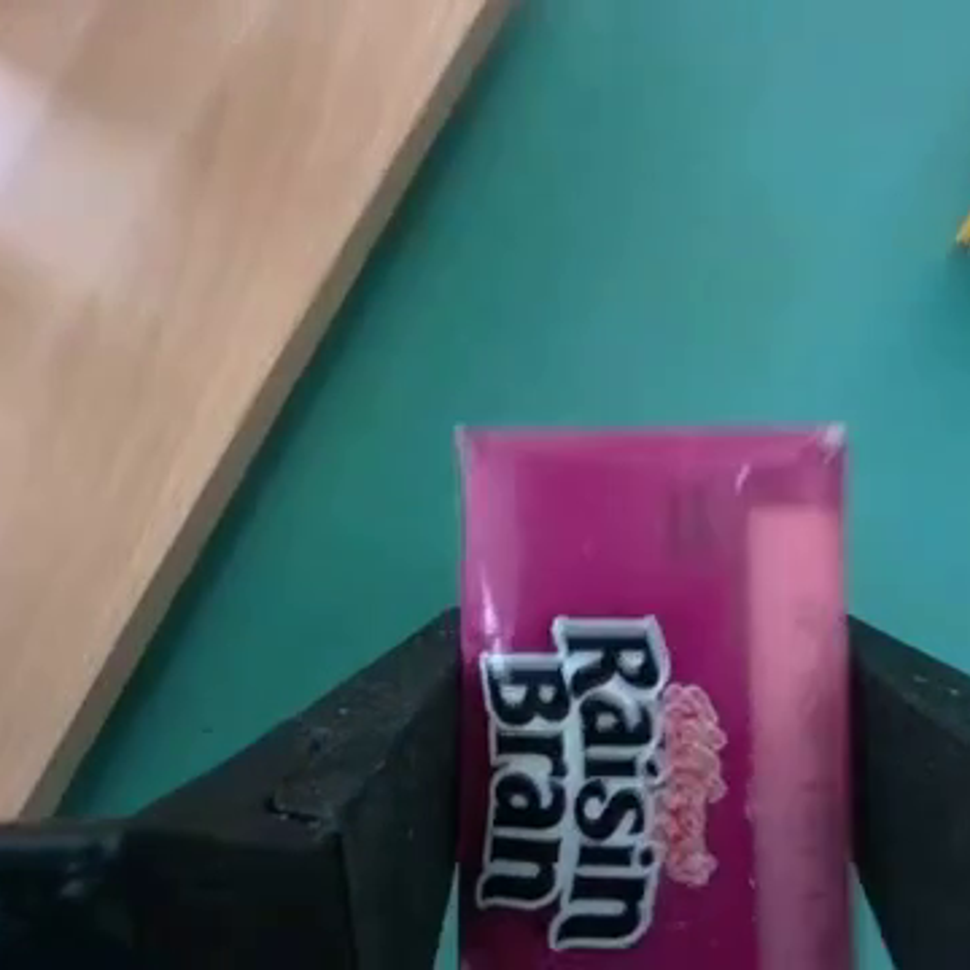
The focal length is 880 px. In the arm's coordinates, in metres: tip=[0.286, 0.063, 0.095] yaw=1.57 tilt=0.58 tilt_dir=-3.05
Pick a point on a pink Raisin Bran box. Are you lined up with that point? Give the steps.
Pink Raisin Bran box: at (656, 796)
Spot straight below the gripper: (645, 645)
Offset right in the image ≈ 0.000 m
Offset up in the image ≈ -0.015 m
Image right, in the arm's axes = (cos(yaw), sin(yaw)) = (cos(1.57), sin(1.57)) = (0.001, 1.000)
Image up, in the arm's axes = (-sin(yaw), cos(yaw)) = (-1.000, 0.001)
Move = offset right * image right + offset up * image up = 0.000 * (0.001, 1.000) + (-0.015) * (-1.000, 0.001) = (0.015, 0.000) m
Target = tip + move = (0.286, 0.063) + (0.015, 0.000) = (0.301, 0.063) m
Distance to move = sqrt(0.015^2 + 0.000^2) = 0.015 m
Lined up (within 0.02 m)? 0.015 < 0.02, so yes
